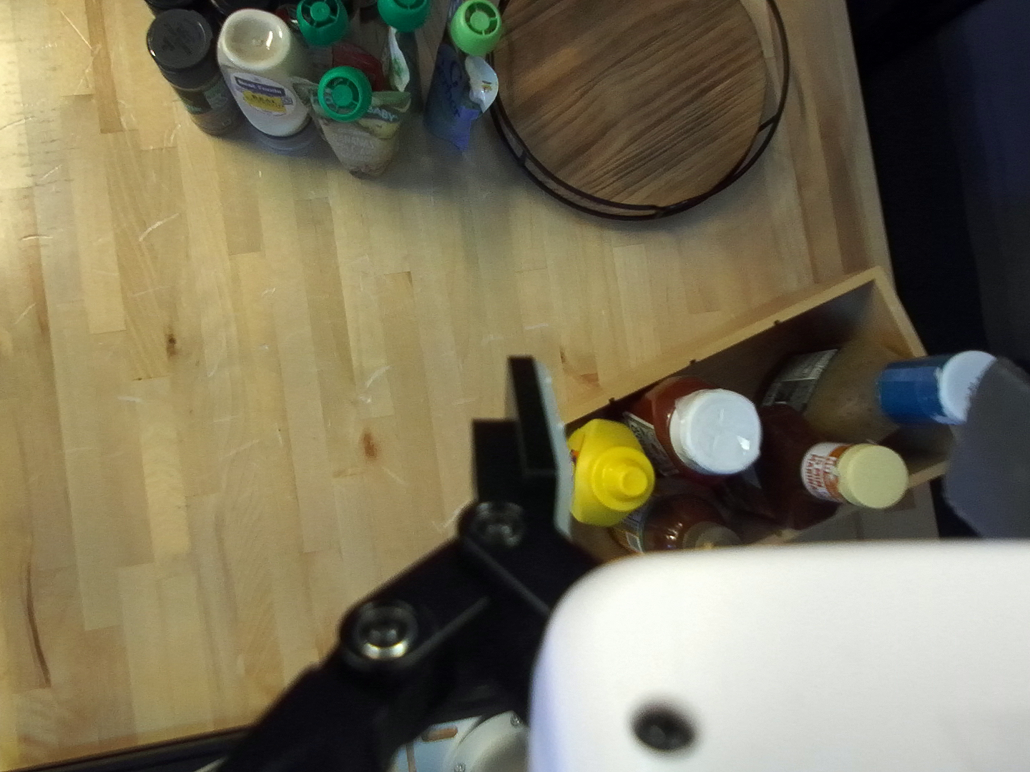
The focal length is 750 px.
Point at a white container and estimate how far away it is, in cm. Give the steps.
Location: (264, 54)
Edges: (230, 89), (307, 51)
Size in pixels = sqrt((307 - 230)^2 + (89 - 51)^2) = 86 px
Real size ≈ 5.9 cm
Depth = focal length * real size / size in pixels = 750 * 5.9 / 86 = 51.5 cm
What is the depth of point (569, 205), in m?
0.606
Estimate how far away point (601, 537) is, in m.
0.563
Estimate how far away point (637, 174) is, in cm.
60.0
